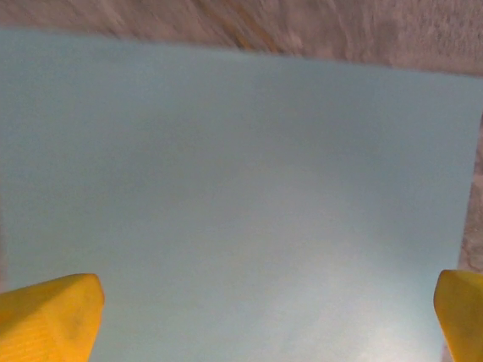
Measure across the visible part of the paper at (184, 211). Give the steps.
Actual size ≈ 19.8 cm
Edge pixels: (0, 193), (461, 239)
Size in the image = √((461 − 0)² + (239 − 193)²) = 463 px
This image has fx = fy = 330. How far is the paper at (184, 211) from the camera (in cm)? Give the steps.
Distance = focal length × actual size / size in the image = 330 × 19.8 / 463 = 14.1 cm
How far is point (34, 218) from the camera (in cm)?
10.5
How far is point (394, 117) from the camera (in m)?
0.143
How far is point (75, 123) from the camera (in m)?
0.104
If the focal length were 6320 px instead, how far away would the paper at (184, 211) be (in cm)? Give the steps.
Distance = focal length × actual size / size in the image = 6320 × 19.8 / 463 = 270.3 cm
